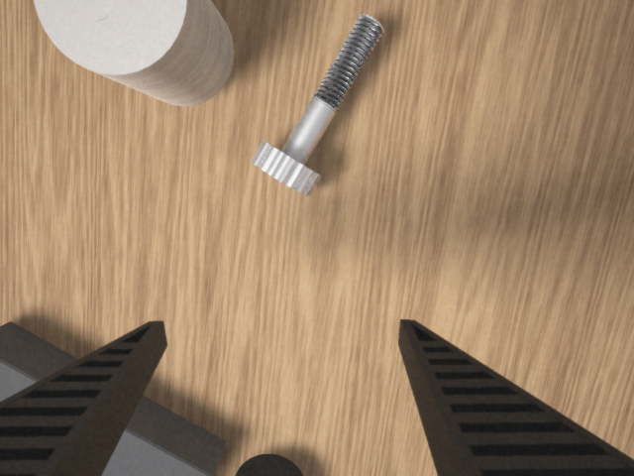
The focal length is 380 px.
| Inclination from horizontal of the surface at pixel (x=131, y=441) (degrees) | 0 |
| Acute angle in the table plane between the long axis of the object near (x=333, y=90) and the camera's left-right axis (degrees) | 59 |
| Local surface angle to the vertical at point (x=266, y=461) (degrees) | 0 |
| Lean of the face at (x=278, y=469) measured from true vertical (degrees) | 0 |
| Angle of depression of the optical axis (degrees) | 80 |
